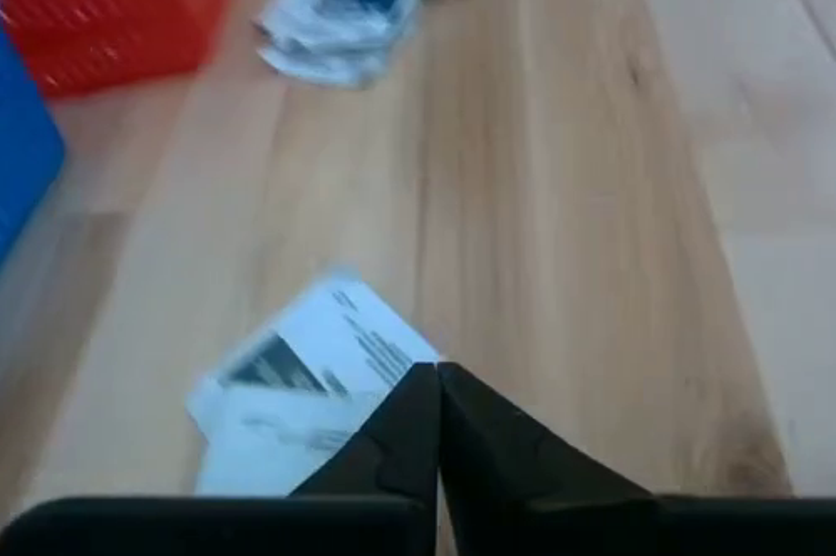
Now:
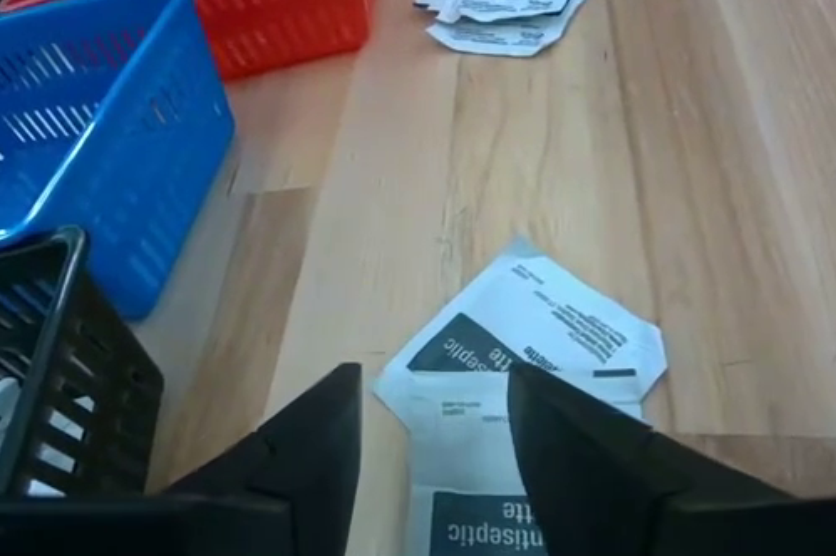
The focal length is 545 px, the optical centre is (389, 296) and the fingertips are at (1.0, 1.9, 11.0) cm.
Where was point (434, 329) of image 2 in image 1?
[248, 347]
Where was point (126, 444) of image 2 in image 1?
out of view
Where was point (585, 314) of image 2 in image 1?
[387, 341]
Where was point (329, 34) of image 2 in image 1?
[168, 52]
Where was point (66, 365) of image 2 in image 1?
out of view
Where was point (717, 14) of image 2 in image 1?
[519, 58]
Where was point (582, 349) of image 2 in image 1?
[375, 374]
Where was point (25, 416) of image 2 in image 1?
out of view
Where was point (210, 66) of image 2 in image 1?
[31, 86]
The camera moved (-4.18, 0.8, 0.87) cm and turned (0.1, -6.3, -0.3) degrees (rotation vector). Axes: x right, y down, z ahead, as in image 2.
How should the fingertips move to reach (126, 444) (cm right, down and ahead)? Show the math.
Match in image 1: out of view, so can't triangulate
Depth ≈ 13.7 cm
Right of the camera = (x - centre x) * depth / focal length = (126 - 389) * 13.7 / 545 = -6.6 cm
Down from the camera = (y - centre y) * depth / focal length = (444 - 296) * 13.7 / 545 = 3.7 cm
Offset = (right, down, depth) - fingertips = (-6.6, 3.7, 13.7) - (1.0, 1.9, 11.0) = (-7.6, 1.8, 2.7) cm
Would closing now pinch that exact spot? no
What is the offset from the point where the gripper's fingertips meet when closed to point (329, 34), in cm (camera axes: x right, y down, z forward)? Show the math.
Match in image 1: (168, 52)
Lens distortion: small
Corrected for the turn = (168, 52) rotated by (-0.1, 6.3, 0.3) degrees = (236, 61)
Parallax in x = 236 - 329 = -93 px
Pixels from centre = 236 - 389 = -153 px
Depth = (focal length * move right - pixels from centre * move ahead) / parallax = (545 * (-4.18) - (-153) * 0.87) / (-93) = (-2278.1 - (-133.11)) / (-93) = -2144.99 / (-93) = 23.1 cm
Right of the camera = (x - centre x) * depth / focal length = (329 - 389) * 23.1 / 545 = -2.5 cm
Down from the camera = (y - centre y) * depth / focal length = (34 - 296) * 23.1 / 545 = -11.1 cm
Offset = (right, down, depth) - fingertips = (-2.5, -11.1, 23.1) - (1.0, 1.9, 11.0) = (-3.5, -13.0, 12.1) cm
Would closing now pinch that exact spot? no
